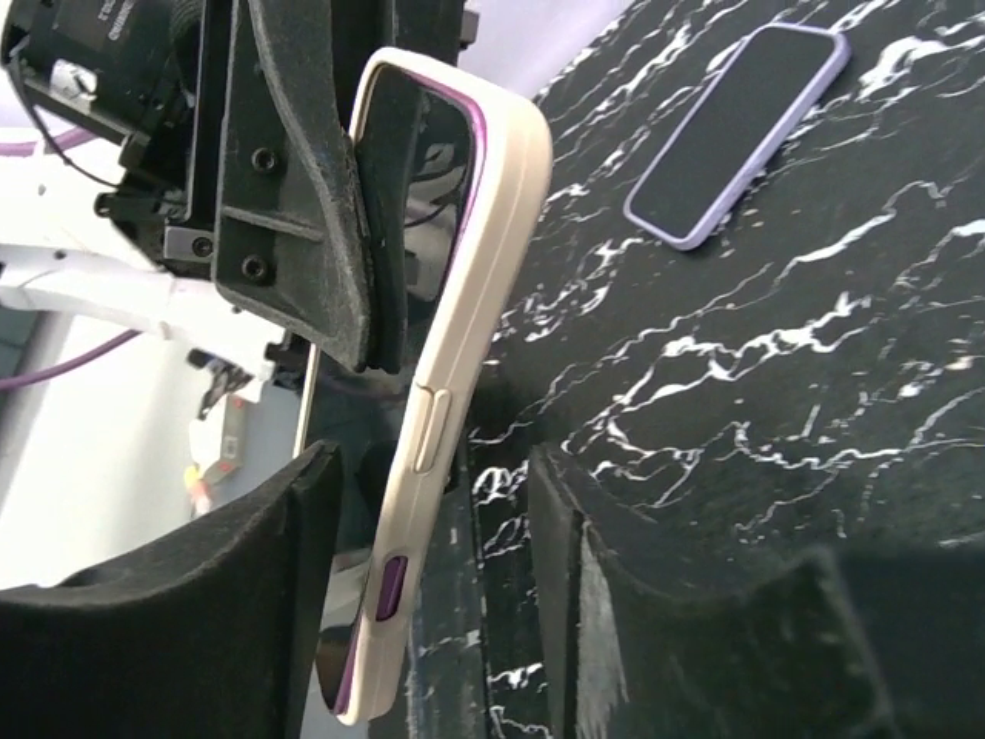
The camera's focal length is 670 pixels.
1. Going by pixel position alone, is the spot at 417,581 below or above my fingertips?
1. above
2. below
2.
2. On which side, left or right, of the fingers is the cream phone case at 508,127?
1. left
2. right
2.
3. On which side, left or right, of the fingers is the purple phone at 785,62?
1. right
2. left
1.
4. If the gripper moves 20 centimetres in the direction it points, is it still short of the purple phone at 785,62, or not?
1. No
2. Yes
2.
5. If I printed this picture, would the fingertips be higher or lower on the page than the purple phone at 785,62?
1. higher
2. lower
2.
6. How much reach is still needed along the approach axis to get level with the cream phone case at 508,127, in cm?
1.1 centimetres
